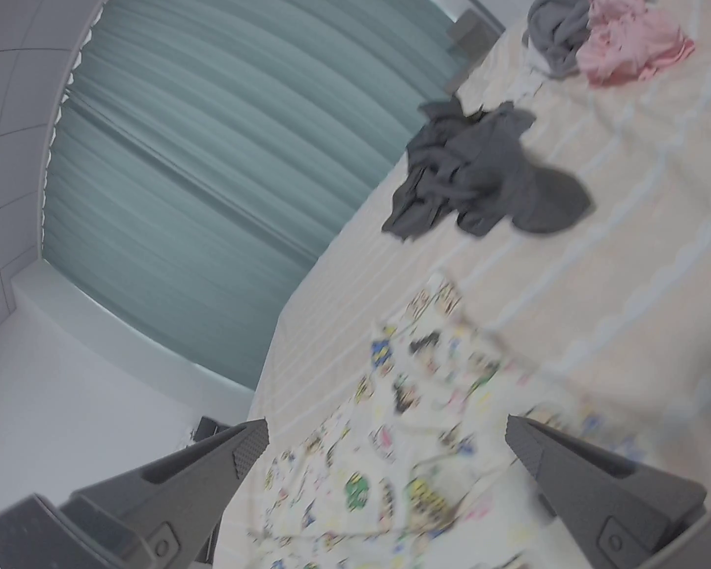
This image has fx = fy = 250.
Tell me how far into the scene the point at [321, 269] sits, measured from the camera. Use mm. Answer in JSON. Answer: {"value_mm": 1184}
The point at [169, 440] is it farther from camera than the point at [600, 389]? Answer in JSON. Answer: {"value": true}
How far from the camera would you say the point at [260, 381] is in mm? Answer in JSON. Answer: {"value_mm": 1048}
Find the difference in distance from the camera, the point at [207, 289] versus the point at [561, 207]. Use mm. Answer in JSON. Answer: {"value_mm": 1644}
depth from camera for the point at [522, 429]
Use mm. Answer in JSON. Answer: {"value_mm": 71}
